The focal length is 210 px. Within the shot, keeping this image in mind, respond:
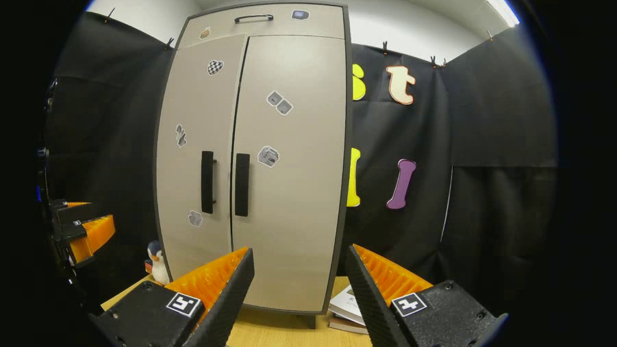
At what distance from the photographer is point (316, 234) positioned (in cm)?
41.8

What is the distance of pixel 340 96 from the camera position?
40.6 cm

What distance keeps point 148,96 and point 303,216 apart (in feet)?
3.771

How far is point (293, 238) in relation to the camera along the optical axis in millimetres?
416

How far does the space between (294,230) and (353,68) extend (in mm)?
996

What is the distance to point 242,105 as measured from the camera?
0.396 metres

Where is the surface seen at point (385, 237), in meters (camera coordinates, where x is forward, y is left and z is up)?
(1.040, -0.434, -0.399)

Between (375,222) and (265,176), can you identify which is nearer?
(265,176)

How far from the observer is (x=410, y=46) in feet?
3.176

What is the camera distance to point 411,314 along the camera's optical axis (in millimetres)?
60

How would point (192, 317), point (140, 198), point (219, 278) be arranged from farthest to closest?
point (140, 198) → point (219, 278) → point (192, 317)

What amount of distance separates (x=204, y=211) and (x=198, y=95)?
30.9cm

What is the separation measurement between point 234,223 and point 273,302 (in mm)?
265

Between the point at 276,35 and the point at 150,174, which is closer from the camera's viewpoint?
the point at 276,35

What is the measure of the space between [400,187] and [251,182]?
2.830ft

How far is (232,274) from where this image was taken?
0.111 m

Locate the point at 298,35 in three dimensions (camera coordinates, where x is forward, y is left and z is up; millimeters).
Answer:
(397, 16, 392)

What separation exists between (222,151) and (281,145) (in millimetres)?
128

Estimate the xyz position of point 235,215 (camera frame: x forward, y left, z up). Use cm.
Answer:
(41.1, 15.2, -10.1)

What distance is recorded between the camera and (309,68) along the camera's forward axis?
398 millimetres

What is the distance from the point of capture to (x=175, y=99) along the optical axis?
1.334ft

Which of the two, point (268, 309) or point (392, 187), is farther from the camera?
point (392, 187)

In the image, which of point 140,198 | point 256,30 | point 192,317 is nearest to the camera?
point 192,317
